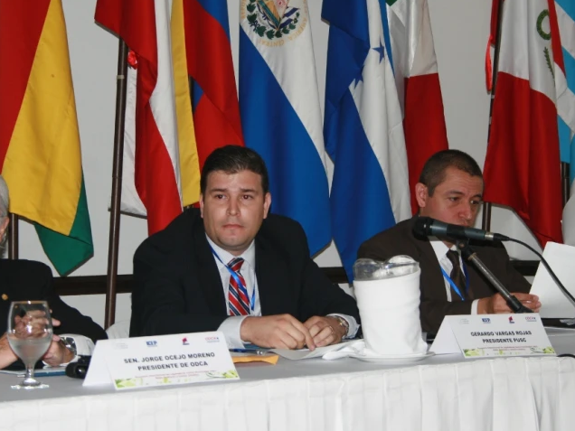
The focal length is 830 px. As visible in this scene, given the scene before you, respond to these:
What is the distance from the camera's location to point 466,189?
12.0 feet

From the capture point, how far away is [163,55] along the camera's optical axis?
4.10 meters

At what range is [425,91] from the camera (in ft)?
15.9

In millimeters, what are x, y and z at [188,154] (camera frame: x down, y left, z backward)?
(-315, 507, -4214)

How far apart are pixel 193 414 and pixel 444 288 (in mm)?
1859

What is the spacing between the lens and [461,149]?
5634mm

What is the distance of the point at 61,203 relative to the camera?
390cm

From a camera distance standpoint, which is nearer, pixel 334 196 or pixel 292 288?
pixel 292 288

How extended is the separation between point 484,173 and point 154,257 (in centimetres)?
271

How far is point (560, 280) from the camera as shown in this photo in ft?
9.13

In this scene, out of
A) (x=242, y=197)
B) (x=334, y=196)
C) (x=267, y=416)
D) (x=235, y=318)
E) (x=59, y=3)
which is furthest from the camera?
(x=334, y=196)

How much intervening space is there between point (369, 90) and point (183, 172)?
117cm

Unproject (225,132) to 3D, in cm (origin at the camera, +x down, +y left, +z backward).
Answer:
(-43, 32, -425)

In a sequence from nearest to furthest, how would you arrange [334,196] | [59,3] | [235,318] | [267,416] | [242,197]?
1. [267,416]
2. [235,318]
3. [242,197]
4. [59,3]
5. [334,196]

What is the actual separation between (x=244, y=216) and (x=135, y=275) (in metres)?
0.46

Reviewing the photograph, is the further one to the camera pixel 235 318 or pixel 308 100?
pixel 308 100

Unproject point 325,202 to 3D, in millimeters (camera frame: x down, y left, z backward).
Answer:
(-68, -207, -4447)

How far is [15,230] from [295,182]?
4.76 feet

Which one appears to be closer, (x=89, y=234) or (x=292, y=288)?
(x=292, y=288)

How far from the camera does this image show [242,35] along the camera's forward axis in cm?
444

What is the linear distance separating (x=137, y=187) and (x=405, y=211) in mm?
1510

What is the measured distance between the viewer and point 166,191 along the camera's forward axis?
13.3 feet

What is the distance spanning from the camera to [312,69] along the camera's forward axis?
14.6ft
